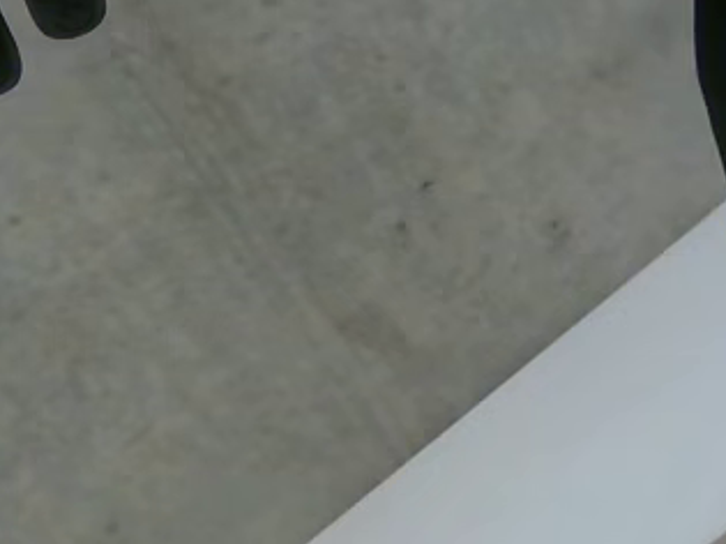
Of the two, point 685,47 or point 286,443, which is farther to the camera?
point 685,47

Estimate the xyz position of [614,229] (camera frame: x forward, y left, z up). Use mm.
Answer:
(779, -213, 36)

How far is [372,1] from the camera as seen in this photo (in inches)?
28.16

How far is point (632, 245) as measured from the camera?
0.784m

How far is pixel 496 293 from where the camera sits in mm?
742

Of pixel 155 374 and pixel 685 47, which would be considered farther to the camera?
pixel 685 47

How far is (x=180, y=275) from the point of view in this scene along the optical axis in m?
0.661

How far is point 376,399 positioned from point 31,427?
25.7 cm

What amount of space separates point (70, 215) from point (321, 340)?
8.14 inches

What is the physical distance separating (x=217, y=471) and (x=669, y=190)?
45.4cm

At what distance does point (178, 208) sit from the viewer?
662 millimetres

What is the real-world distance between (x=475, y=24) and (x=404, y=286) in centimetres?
22.3

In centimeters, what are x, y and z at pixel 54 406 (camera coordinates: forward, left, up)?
(63.0, 21.9, -9.6)

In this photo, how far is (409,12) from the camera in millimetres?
725

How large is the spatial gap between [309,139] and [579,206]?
0.239 metres

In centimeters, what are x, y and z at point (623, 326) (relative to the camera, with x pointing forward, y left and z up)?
(70.7, -20.1, -4.2)

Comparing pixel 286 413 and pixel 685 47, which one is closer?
pixel 286 413

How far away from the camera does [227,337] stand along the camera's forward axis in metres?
0.671

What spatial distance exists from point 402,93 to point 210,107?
15.3 centimetres

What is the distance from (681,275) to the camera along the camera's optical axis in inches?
28.68

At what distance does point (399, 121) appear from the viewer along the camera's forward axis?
71.9 cm
